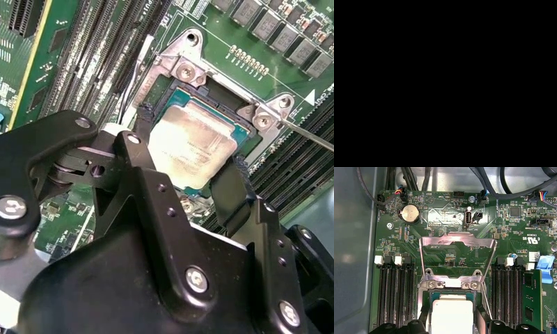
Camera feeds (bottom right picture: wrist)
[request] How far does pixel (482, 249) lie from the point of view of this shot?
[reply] Approx. 165 millimeters
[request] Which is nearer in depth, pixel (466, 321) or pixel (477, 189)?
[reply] Pixel (466, 321)
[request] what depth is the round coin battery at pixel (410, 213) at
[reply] Approx. 162 millimeters
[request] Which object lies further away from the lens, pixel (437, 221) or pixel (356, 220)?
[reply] Pixel (437, 221)
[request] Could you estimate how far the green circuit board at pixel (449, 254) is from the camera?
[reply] Approx. 164 millimeters
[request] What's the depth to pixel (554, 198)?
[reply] Approx. 173 millimeters
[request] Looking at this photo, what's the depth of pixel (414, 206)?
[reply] Approx. 162 millimeters
